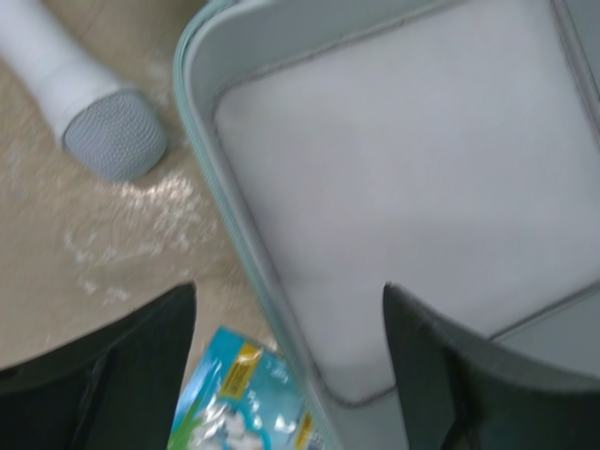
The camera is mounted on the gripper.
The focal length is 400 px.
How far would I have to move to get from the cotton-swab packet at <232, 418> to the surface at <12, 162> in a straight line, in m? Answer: Best guess: 0.191 m.
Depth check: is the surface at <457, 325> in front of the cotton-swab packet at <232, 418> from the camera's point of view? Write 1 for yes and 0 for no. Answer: 1
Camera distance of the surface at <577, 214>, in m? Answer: Maybe 0.256 m.
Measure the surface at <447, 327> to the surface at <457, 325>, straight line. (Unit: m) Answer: approx 0.004 m
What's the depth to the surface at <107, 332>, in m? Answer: It's roughly 0.096 m from the lens.
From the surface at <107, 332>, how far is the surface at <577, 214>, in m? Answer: Approximately 0.281 m.
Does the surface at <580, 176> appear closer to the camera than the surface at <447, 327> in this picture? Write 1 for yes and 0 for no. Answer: 0
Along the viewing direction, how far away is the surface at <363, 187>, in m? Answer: Approximately 0.241 m.
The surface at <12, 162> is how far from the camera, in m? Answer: The camera is 0.227 m from the surface at <12, 162>.
